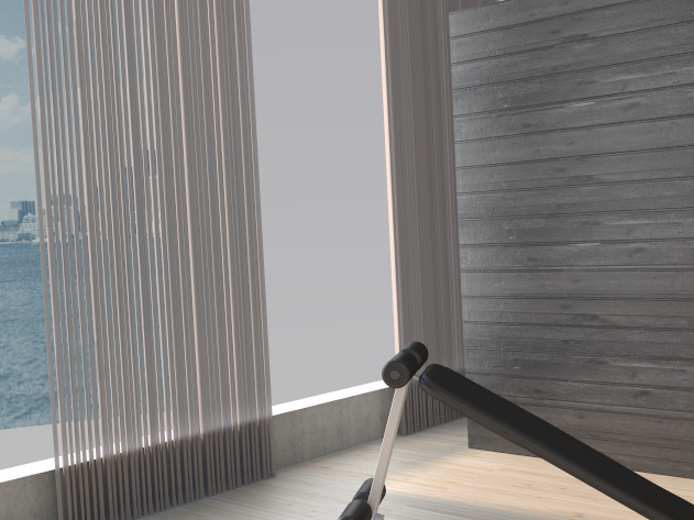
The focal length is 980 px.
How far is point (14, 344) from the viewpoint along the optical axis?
31.9m

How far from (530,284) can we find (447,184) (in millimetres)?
1144

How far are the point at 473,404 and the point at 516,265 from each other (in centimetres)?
188

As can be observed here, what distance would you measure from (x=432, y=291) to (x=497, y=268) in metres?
0.78

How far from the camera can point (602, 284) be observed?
4.27 m

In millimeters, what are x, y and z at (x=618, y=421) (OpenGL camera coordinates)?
(1198, -713, -4254)

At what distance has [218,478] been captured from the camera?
4238mm

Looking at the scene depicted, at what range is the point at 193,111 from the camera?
416cm

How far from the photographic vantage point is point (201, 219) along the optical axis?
4.20m

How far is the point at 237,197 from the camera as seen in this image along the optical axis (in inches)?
172

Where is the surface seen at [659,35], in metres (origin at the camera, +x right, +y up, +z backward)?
(1.30, 0.93, -4.03)

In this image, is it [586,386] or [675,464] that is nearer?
[675,464]

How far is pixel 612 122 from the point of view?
13.8 ft

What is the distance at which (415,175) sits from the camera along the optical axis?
5299 millimetres

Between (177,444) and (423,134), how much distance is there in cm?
223

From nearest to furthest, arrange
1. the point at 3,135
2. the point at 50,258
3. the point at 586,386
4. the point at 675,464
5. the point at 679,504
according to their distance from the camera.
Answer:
the point at 679,504 < the point at 50,258 < the point at 675,464 < the point at 586,386 < the point at 3,135

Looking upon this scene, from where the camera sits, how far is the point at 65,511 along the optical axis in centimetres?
378

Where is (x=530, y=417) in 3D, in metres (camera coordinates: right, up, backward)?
(0.57, -0.48, -2.98)

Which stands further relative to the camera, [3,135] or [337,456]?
[3,135]

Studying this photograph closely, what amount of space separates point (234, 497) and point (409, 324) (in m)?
1.49

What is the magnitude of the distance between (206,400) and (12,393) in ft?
97.6

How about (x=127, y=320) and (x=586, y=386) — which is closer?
(x=127, y=320)

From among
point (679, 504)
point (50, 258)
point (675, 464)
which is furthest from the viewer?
point (675, 464)
